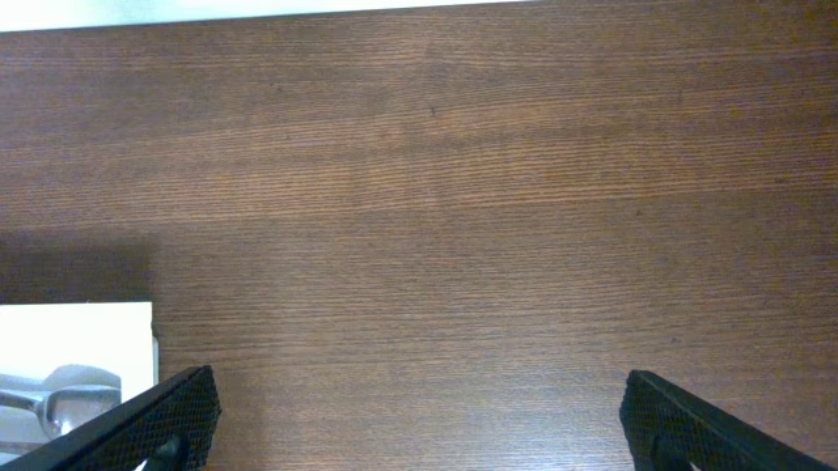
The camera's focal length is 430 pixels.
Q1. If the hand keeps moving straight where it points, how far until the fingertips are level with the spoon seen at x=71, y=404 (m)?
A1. Approximately 0.135 m.

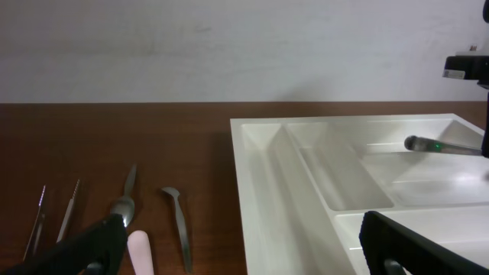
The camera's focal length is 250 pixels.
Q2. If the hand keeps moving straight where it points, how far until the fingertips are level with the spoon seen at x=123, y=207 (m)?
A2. Approximately 0.166 m.

